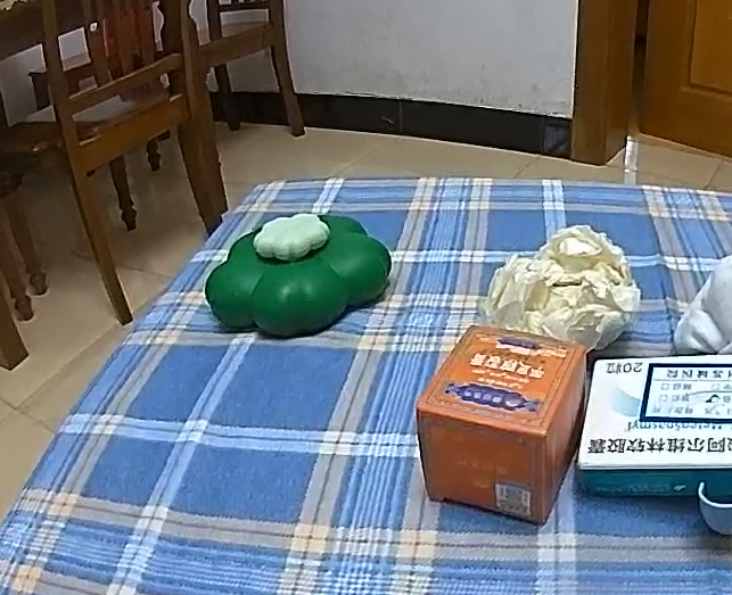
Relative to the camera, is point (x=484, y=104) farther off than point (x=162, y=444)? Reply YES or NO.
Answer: YES
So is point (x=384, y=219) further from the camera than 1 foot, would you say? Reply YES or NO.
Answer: YES
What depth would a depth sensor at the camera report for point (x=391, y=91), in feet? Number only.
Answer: 7
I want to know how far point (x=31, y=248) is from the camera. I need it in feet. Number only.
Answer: 5
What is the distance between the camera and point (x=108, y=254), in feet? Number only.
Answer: 5
